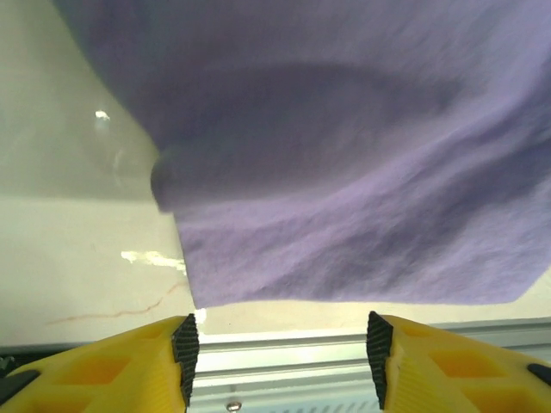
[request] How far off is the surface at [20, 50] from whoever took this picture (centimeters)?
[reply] 8.2
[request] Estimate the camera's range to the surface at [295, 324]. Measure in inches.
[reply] 7.1
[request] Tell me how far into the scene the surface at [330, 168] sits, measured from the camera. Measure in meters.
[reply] 0.109
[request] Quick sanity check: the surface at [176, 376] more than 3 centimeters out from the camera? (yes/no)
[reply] Yes.
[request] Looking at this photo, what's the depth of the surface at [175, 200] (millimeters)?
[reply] 104
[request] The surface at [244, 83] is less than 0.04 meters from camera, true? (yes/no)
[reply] No.
